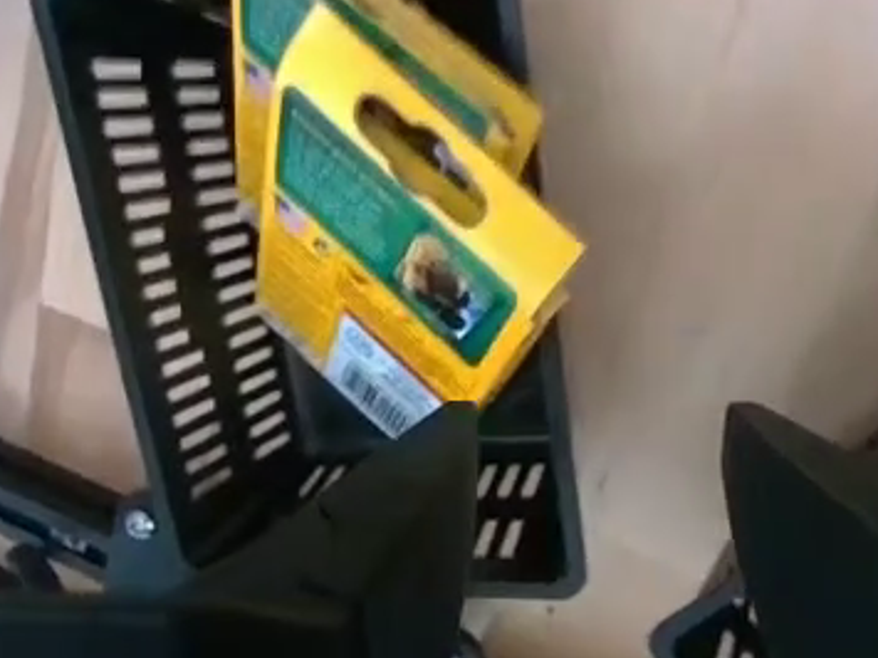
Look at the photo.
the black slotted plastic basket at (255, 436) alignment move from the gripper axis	0.09 meters to the left, 0.06 meters down
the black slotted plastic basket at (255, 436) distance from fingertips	0.15 meters
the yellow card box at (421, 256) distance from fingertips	0.07 meters
